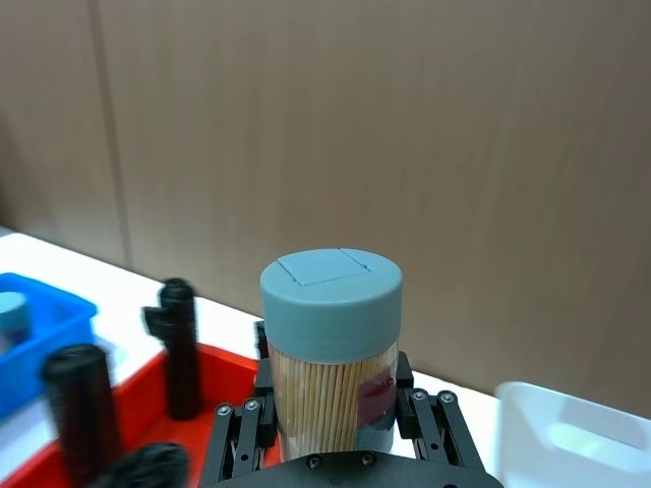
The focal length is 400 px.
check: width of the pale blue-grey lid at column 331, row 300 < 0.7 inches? No
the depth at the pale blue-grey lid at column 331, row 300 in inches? Approx. 4.3 inches
